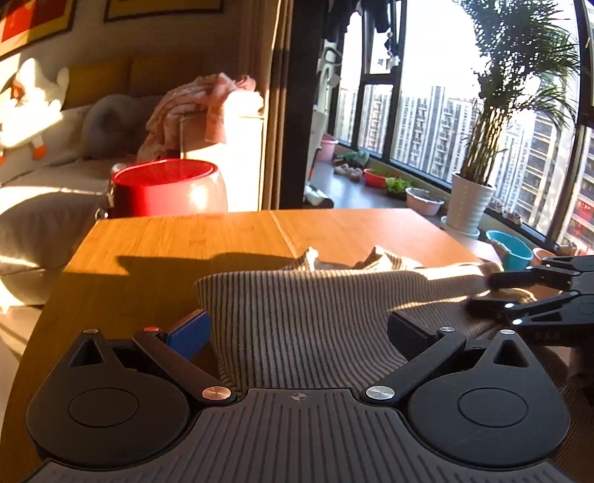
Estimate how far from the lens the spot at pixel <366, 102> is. It's 309.4 cm away.
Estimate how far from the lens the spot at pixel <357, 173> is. It's 280.3 cm away.
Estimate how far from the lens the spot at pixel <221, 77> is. It's 66.7 cm away.
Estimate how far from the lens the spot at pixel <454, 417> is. It's 4.7 cm away.
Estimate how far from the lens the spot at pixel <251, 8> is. It's 82.4 cm away.
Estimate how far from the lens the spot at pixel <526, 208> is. It's 149.0 cm away.
